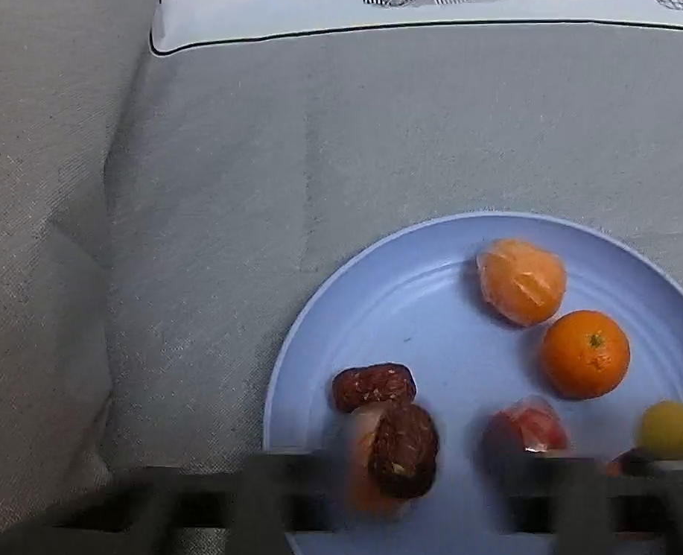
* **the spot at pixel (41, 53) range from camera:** 21.0cm.
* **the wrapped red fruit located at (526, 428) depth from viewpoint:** 18.7cm.
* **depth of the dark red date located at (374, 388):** 20.8cm.
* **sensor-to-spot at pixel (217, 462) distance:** 21.6cm.
